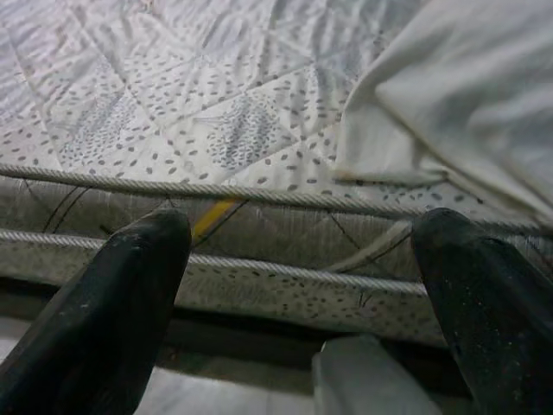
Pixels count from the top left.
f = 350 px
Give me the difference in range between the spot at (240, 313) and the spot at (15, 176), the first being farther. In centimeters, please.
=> Approx. 9.6 cm
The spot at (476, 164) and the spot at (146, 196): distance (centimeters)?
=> Approx. 26.3 cm
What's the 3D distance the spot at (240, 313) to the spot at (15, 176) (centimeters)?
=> Approx. 27.2 cm
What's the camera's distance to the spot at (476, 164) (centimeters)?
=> Approx. 25.3 cm
